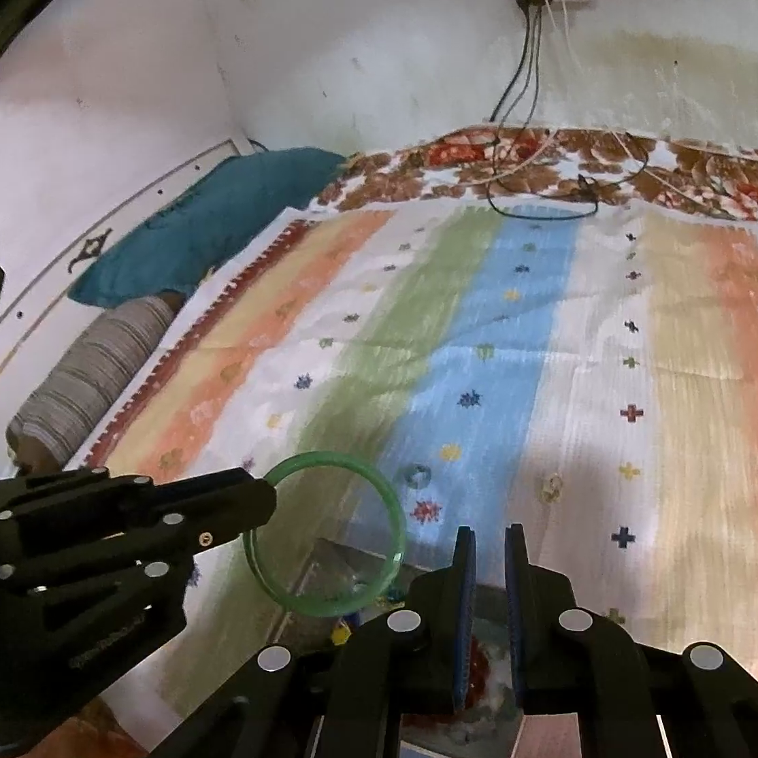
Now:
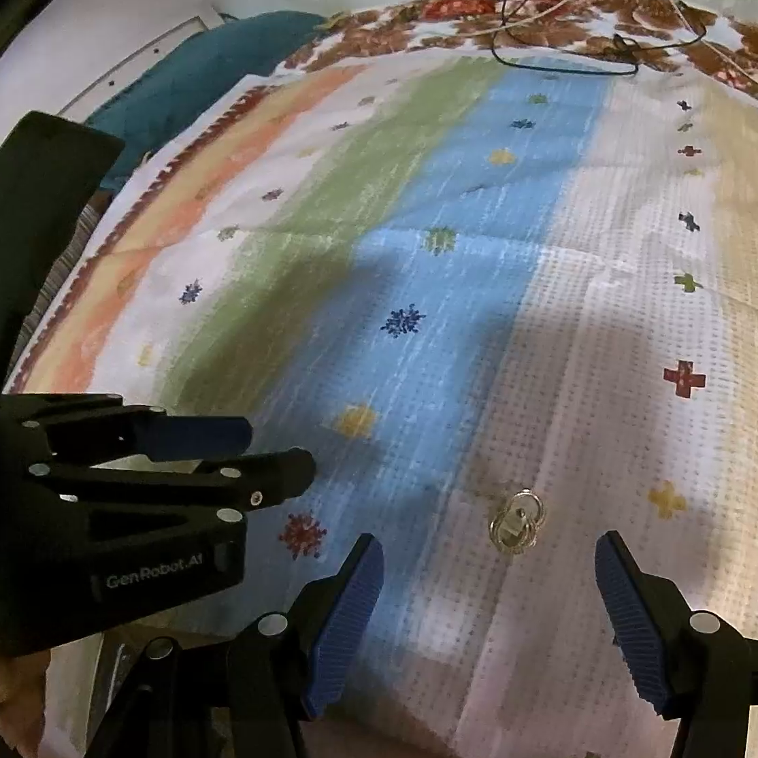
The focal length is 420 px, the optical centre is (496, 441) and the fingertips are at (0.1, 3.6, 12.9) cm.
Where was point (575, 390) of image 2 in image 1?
[573, 426]
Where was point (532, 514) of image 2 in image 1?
[558, 484]
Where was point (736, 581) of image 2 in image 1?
[676, 510]
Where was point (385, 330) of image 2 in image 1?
[459, 404]
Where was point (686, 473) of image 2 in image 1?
[638, 458]
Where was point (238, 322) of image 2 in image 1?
[353, 401]
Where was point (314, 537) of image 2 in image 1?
[434, 511]
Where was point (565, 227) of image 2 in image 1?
[558, 340]
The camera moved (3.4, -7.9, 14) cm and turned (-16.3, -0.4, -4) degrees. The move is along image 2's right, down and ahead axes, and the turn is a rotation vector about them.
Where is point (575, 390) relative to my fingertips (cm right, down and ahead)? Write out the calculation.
Same point in image 1: (573, 426)
Lens distortion: small
With the camera's turn undone = (573, 426) rotated by (16.3, 0.4, 4) degrees = (585, 308)
Parallax in y = 308 - 390 = -82 px
Pixels from centre = 308 - 441 = -133 px
Depth = (focal length × move down - pixels from centre × move ahead) / parallax = (420 × (-7.9) - (-133) × 14) / (-82) = (-3318 - (-1862)) / (-82) = -1456 / (-82) = 17.8 cm
Right of the camera = (x - centre x) × depth / focal length = (575 - 496) × 17.8 / 420 = 3.3 cm
Down from the camera = (y - centre y) × depth / focal length = (390 - 441) × 17.8 / 420 = -2.2 cm
Offset = (right, down, depth) - fingertips = (3.3, -2.2, 17.8) - (0.1, 3.6, 12.9) = (3.2, -5.8, 4.9) cm
If I closed now, would that point be between the fingertips? no
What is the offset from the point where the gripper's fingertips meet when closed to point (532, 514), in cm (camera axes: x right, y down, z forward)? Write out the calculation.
Same point in image 1: (558, 484)
Lens distortion: small
With the camera's turn undone = (558, 484) rotated by (16.3, 0.4, 4) degrees = (563, 368)
Parallax in y = 368 - 514 = -146 px
Pixels from centre = 368 - 441 = -73 px
Depth = (focal length × move down - pixels from centre × move ahead) / parallax = (420 × (-7.9) - (-73) × 14) / (-146) = (-3318 - (-1022)) / (-146) = -2296 / (-146) = 15.7 cm
Right of the camera = (x - centre x) × depth / focal length = (532 - 496) × 15.7 / 420 = 1.3 cm
Down from the camera = (y - centre y) × depth / focal length = (514 - 441) × 15.7 / 420 = 2.7 cm
Offset = (right, down, depth) - fingertips = (1.3, 2.7, 15.7) - (0.1, 3.6, 12.9) = (1.2, -0.9, 2.8) cm
If I closed now, would that point be between the fingertips? no
